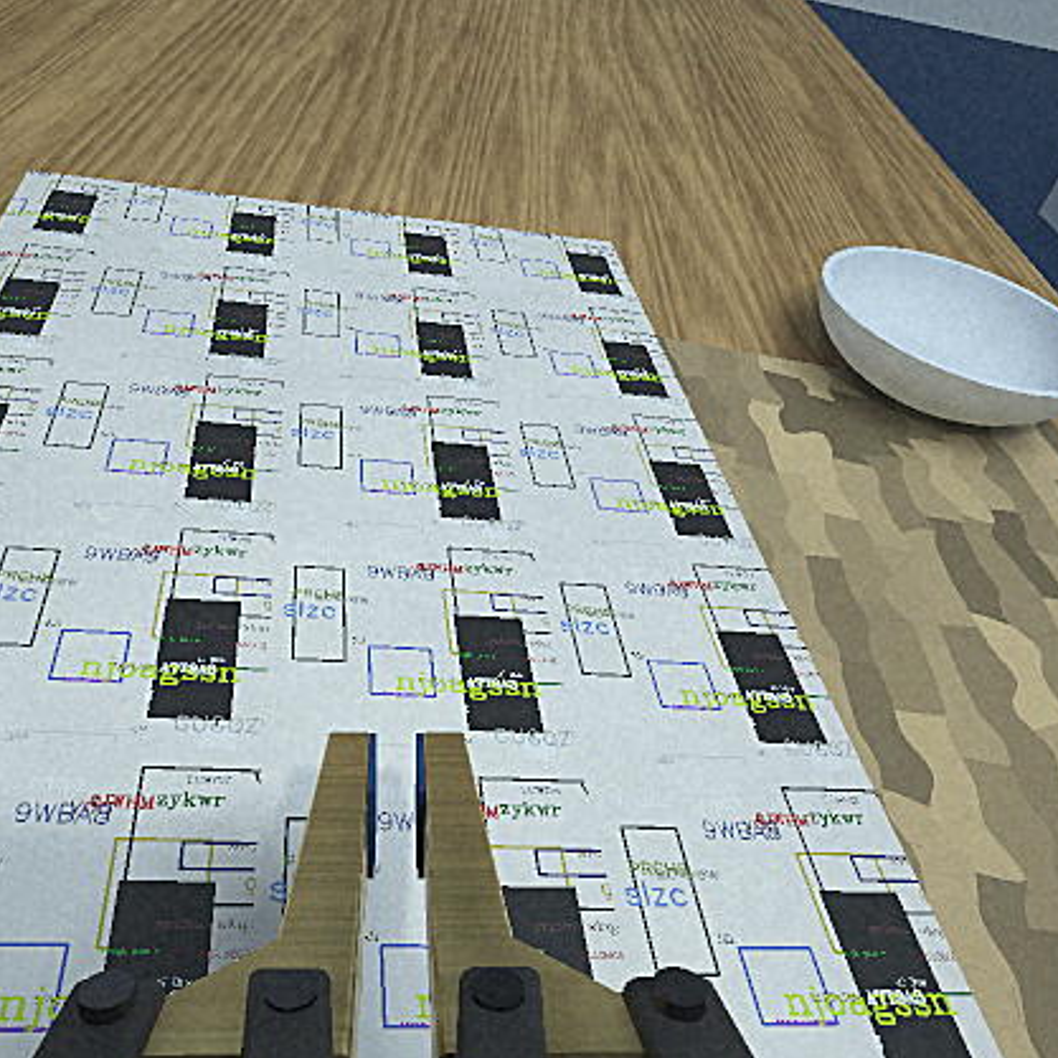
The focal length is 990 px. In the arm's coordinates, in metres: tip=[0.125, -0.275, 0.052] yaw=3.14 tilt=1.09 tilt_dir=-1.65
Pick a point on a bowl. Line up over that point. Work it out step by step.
Bowl: pixel (957, 336)
Where the gripper would land, going straight down: (358, 917)
Gap right in the image ≈ 0.201 m
Gap up in the image ≈ 0.213 m
Image right, in the arm's axes = (cos(yaw), sin(yaw)) = (cos(3.14), sin(3.14)) = (-1.000, 0.002)
Image up, in the arm's axes = (-sin(yaw), cos(yaw)) = (-0.002, -1.000)
Move = gap right × image right + gap up × image up = 0.201 × (-1.000, 0.002) + 0.213 × (-0.002, -1.000) = (-0.201, -0.213) m
Goal = tip + move = (0.125, -0.275) + (-0.201, -0.213) = (-0.076, -0.488) m
Length of the move = √((-0.201)² + (-0.213)²) = 0.293 m
Lined up before the move (within 0.02 m)? 0.293 ≥ 0.02, so no
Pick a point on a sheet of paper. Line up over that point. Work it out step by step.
Sheet of paper: pixel (252, 582)
Where the gripper would land, going straight down: (358, 917)
Gap right in the image ≈ -0.025 m
Gap up in the image ≈ 0.069 m
Image right, in the arm's axes = (cos(yaw), sin(yaw)) = (cos(3.14), sin(3.14)) = (-1.000, 0.002)
Image up, in the arm's axes = (-sin(yaw), cos(yaw)) = (-0.002, -1.000)
Move = gap right × image right + gap up × image up = -0.025 × (-1.000, 0.002) + 0.069 × (-0.002, -1.000) = (0.025, -0.069) m
Goal = tip + move = (0.125, -0.275) + (0.025, -0.069) = (0.150, -0.344) m
Length of the move = √(0.025² + (-0.069)²) = 0.073 m
Lined up before the move (within 0.02 m)? 0.073 ≥ 0.02, so no
